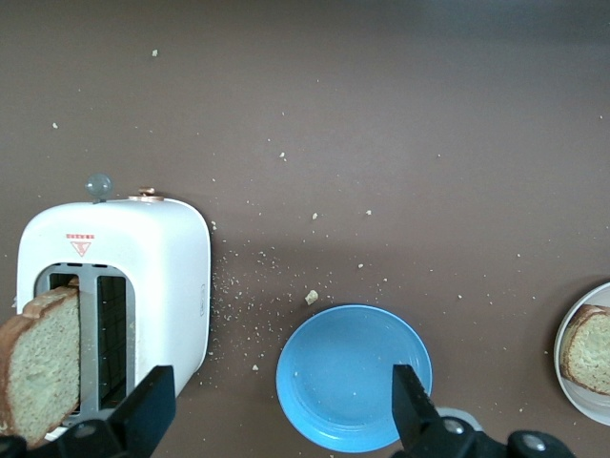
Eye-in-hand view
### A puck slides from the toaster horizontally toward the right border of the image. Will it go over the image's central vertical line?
yes

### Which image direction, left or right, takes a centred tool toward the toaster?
left

